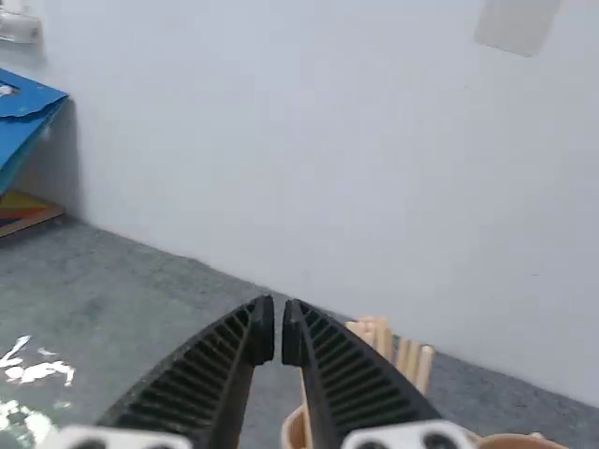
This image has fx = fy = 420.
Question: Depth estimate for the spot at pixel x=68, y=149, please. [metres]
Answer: The spot at pixel x=68, y=149 sits about 0.620 metres away.

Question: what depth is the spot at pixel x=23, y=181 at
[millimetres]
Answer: The depth is 684 millimetres.

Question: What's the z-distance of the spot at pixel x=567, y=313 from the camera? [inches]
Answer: Roughly 17.5 inches.

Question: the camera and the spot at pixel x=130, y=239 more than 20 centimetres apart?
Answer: Yes

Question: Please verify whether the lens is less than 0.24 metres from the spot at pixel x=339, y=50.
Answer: No

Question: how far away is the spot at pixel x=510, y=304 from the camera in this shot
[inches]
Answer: Estimated at 18.3 inches.

